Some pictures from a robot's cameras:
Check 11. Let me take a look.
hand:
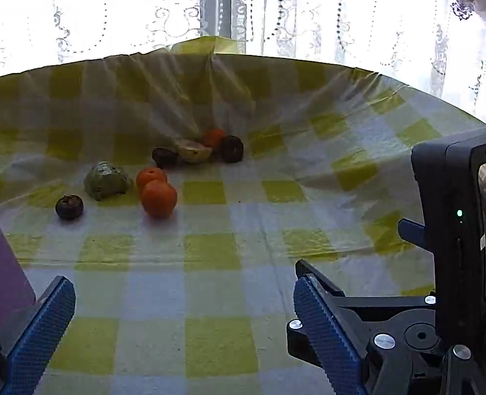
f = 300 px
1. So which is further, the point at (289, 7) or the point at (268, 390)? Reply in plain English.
The point at (289, 7) is more distant.
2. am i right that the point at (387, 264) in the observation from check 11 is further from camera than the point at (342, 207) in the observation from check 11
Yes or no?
No.
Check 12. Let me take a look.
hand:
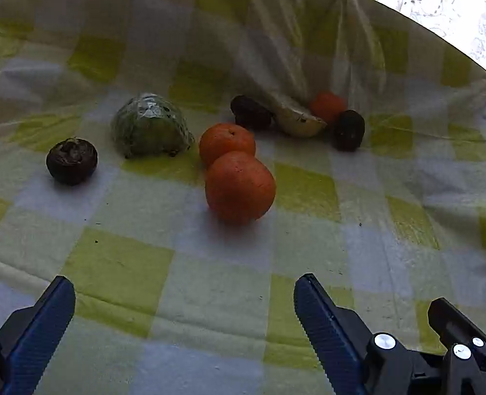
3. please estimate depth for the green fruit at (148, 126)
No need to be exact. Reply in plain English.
Depth: 0.21 meters.
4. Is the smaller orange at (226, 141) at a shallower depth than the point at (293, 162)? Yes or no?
Yes.
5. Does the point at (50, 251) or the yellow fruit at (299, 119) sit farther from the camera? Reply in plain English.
The yellow fruit at (299, 119), I'd say.
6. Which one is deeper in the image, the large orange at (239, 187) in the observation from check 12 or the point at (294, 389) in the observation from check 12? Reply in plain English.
That's the large orange at (239, 187) in the observation from check 12.
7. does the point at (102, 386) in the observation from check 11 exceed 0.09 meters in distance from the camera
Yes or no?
Yes.
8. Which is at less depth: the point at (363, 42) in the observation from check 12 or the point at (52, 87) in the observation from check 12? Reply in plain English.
The point at (52, 87) in the observation from check 12 is nearer the lens.
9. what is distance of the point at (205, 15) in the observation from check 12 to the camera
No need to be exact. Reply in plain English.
About 0.26 meters from the camera.
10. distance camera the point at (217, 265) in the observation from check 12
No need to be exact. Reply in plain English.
It's roughly 0.17 meters from the lens.
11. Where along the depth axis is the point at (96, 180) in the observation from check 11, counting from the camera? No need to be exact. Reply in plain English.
0.36 meters from the camera.
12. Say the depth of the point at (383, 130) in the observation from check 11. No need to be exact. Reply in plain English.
Roughly 0.42 meters from the viewpoint.
